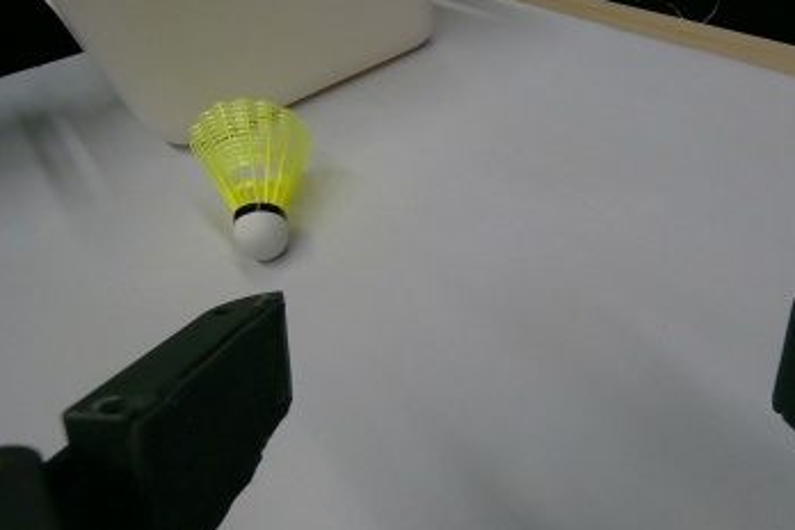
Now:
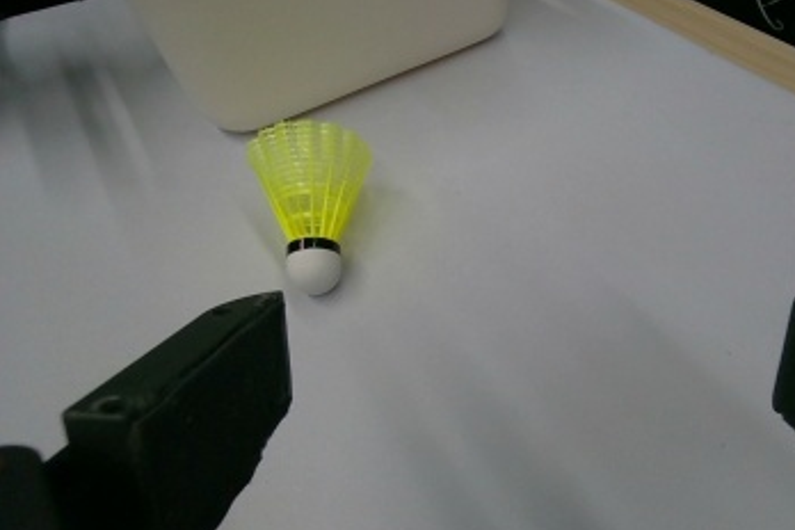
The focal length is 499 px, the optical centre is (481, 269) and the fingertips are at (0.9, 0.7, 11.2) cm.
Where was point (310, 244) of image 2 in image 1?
[254, 208]
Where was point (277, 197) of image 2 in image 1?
[221, 174]
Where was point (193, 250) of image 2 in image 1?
[146, 244]
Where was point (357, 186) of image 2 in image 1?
[299, 161]
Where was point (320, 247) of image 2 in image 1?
[264, 211]
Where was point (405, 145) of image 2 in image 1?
[347, 135]
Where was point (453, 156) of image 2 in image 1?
[394, 138]
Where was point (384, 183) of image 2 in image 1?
[329, 166]
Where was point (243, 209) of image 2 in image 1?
[194, 204]
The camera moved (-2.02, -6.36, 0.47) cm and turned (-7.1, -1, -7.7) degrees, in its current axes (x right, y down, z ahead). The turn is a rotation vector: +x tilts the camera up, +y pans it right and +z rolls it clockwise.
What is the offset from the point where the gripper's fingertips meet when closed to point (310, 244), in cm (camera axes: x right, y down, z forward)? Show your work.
Same point in image 1: (254, 208)
Lens distortion: small
Without the rotation = (254, 208) rotated by (7.1, 1, 7.7) degrees = (273, 115)
Shift in y = 115 − 244 = -129 px
Pixels from centre = 115 − 269 = -154 px
Depth = (focal length × move down − pixels from centre × move ahead) / shift = (499 × (-6.36) − (-154) × 0.47) / (-129) = (-3173.64 − (-72.38)) / (-129) = -3101.26 / (-129) = 24.0 cm
Right of the camera = (x − centre x) × depth / focal length = (310 − 481) × 24.0 / 499 = -8.2 cm
Down from the camera = (y − centre y) × depth / focal length = (244 − 269) × 24.0 / 499 = -1.2 cm
Offset = (right, down, depth) − fingertips = (-8.2, -1.2, 24.0) − (0.9, 0.7, 11.2) = (-9.1, -1.9, 12.8) cm
Is that point where the fingertips would close? no
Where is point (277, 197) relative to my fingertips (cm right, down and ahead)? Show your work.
Same point in image 1: (221, 174)
Lens distortion: small
Without the rotation = (221, 174) rotated by (7.1, 1, 7.7) degrees = (242, 74)
Shift in y = 74 − 197 = -123 px
Pixels from centre = 74 − 269 = -195 px
Depth = (focal length × move down − pixels from centre × move ahead) / shift = (499 × (-6.36) − (-195) × 0.47) / (-123) = (-3173.64 − (-91.65)) / (-123) = -3081.99 / (-123) = 25.1 cm
Right of the camera = (x − centre x) × depth / focal length = (277 − 481) × 25.1 / 499 = -10.3 cm
Down from the camera = (y − centre y) × depth / focal length = (197 − 269) × 25.1 / 499 = -3.6 cm
Offset = (right, down, depth) − fingertips = (-10.3, -3.6, 25.1) − (0.9, 0.7, 11.2) = (-11.2, -4.3, 13.9) cm
Is that point where the fingertips would close? no
